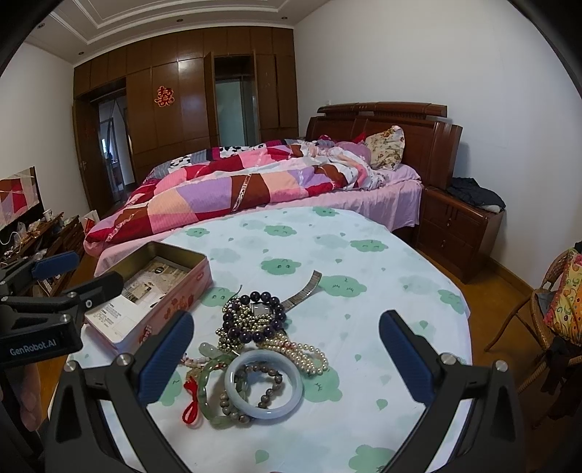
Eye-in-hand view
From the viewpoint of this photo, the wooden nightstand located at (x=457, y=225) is 103.4 cm away.
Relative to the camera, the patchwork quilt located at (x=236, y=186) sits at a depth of 98.1 cm.
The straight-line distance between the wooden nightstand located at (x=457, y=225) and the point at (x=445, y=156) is 48.4 cm.
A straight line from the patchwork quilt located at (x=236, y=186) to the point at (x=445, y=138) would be 139.2 cm long.
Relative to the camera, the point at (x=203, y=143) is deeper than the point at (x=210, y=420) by 274.1 cm.
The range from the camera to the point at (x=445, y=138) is 107.1 cm.
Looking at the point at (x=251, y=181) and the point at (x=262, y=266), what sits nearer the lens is the point at (x=262, y=266).
